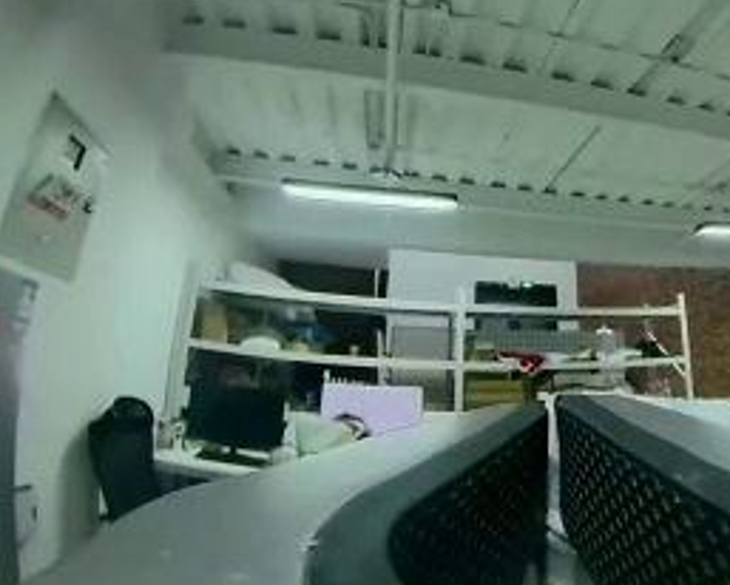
Operator: Please report the distance between the lens and pixel column 174, row 208. (Unit: meters) Digits only.
Robot: 2.9
Operator: Please report the distance between the lens and pixel column 495, row 384. (Unit: meters) Digits only.
Robot: 3.0
Operator: Please report the distance between the lens and pixel column 703, row 52. (Unit: meters) Digits only.
Robot: 1.3
Operator: Please report the distance between the lens and pixel column 572, row 44. (Unit: meters) Digits only.
Robot: 1.5
Operator: Please report the distance between the lens and pixel column 231, row 467. (Unit: meters) Digits only.
Robot: 2.6
Operator: Please report the distance between the lens and pixel column 515, row 72. (Unit: meters) Digits only.
Robot: 1.8
Operator: If I'm looking through this camera, how far away is pixel column 242, row 80? (Unit: meters) Digits only.
Robot: 2.4
Operator: For the log: distance between pixel column 174, row 208 and pixel column 495, row 384? (Unit: meters) Digits only.
Robot: 2.5
